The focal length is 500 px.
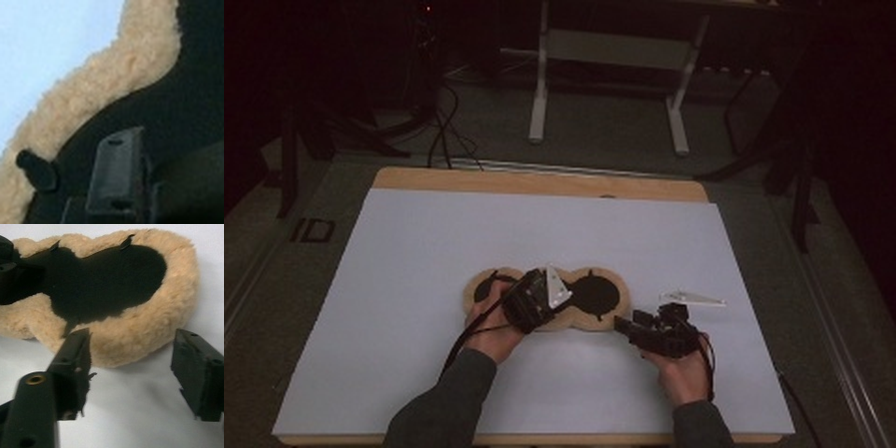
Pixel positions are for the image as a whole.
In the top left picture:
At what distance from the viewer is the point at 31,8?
0.797 feet

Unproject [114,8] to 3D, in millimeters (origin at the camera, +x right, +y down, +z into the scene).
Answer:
(1, -44, 222)

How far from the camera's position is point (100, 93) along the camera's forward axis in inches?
6.14

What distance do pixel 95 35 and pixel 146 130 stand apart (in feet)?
0.29

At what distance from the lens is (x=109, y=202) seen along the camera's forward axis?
0.08 meters

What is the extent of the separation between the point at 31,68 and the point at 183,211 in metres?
0.15

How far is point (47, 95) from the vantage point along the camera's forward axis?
167mm

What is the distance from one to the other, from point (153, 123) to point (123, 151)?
44mm

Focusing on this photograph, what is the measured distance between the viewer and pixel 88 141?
6.03 inches

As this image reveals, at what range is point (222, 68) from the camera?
14.1 cm

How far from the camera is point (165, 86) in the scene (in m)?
0.15

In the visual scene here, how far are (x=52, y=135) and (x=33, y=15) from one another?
0.312 ft

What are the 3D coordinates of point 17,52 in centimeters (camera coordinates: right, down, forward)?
(-4.2, -2.6, 23.2)

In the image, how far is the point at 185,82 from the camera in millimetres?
144

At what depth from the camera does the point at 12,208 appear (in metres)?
0.15

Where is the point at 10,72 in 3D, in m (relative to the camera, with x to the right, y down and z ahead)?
(-0.044, -0.017, 0.227)
